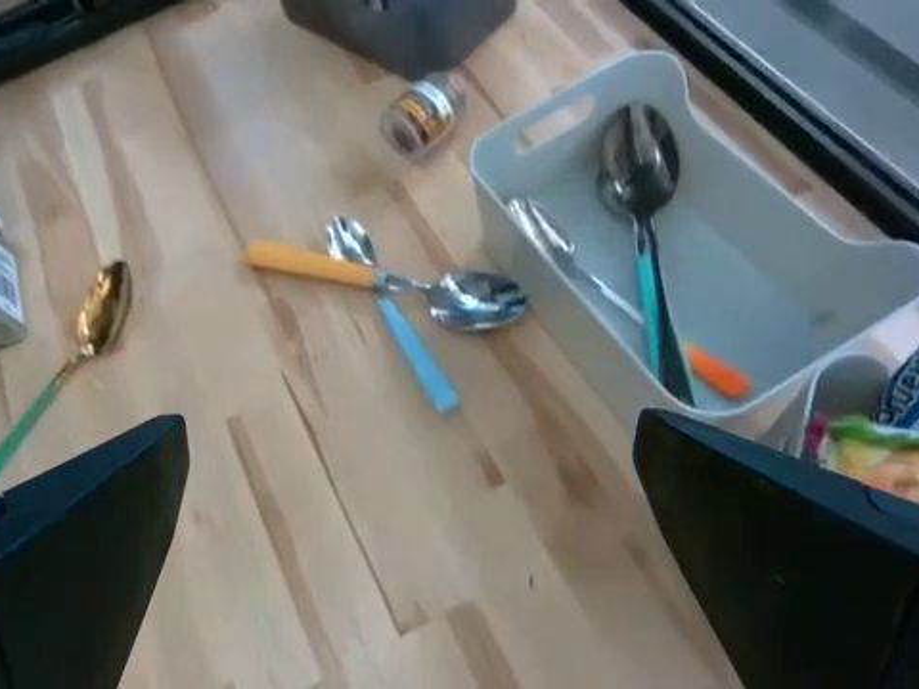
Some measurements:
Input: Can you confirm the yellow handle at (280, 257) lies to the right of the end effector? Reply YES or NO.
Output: NO
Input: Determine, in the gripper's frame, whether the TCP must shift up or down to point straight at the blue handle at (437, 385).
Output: down
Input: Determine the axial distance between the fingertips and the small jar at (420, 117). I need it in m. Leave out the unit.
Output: 0.349
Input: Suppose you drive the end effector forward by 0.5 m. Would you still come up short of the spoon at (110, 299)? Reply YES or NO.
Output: NO
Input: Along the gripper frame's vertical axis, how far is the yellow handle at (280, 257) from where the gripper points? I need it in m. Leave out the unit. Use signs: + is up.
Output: -0.039
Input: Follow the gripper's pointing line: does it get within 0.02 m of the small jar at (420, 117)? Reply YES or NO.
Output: NO
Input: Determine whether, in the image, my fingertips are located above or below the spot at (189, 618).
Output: above
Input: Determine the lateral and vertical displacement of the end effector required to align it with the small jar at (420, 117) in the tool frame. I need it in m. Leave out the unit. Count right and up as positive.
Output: 0.023, 0.049
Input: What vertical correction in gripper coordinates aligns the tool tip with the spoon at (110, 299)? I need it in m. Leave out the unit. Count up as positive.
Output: -0.063
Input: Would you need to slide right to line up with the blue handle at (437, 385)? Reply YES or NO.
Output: YES
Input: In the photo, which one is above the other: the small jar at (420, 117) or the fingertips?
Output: the small jar at (420, 117)
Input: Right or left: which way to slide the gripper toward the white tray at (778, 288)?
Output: right
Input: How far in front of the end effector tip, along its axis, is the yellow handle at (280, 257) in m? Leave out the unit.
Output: 0.313
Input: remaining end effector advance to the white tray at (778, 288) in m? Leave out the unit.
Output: 0.250
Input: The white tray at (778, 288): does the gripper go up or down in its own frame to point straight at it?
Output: down
